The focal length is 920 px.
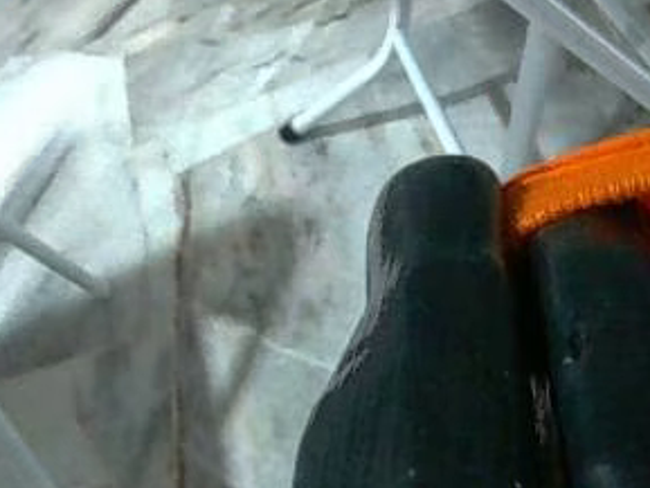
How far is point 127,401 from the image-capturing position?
1098 millimetres

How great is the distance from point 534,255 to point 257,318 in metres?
1.013

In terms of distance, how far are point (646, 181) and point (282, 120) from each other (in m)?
1.211

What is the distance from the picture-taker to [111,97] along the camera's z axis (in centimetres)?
148.5

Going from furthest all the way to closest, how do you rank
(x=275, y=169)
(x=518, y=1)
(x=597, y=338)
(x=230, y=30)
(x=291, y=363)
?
1. (x=230, y=30)
2. (x=275, y=169)
3. (x=291, y=363)
4. (x=518, y=1)
5. (x=597, y=338)

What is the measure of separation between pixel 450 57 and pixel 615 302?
116.9cm

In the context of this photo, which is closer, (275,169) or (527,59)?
(527,59)

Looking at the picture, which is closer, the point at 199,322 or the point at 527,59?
the point at 527,59

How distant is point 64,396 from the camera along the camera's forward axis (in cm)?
114.3

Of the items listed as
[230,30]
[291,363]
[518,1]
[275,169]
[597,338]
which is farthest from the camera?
[230,30]

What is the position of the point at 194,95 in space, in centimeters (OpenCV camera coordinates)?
(-19.4, -22.7, 139.7)

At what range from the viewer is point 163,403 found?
3.518 ft

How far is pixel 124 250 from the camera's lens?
125.5 cm

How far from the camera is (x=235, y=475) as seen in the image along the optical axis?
978mm

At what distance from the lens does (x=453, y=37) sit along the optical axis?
1.221m

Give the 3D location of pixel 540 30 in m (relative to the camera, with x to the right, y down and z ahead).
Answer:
(0.163, -0.161, 0.659)

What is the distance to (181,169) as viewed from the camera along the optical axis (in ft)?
4.279

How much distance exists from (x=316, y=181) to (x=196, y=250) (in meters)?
0.176

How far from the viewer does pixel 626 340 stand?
0.064 meters

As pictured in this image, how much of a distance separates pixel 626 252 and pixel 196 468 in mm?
972

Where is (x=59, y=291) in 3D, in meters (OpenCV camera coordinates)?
(-0.344, 0.059, 1.263)

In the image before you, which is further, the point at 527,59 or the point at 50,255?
the point at 50,255
